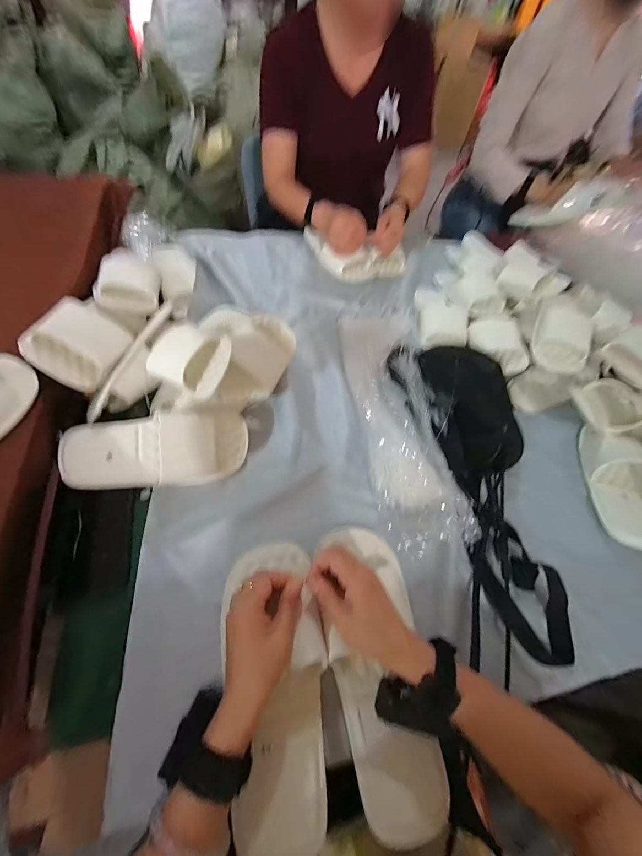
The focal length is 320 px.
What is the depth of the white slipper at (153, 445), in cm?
45.2
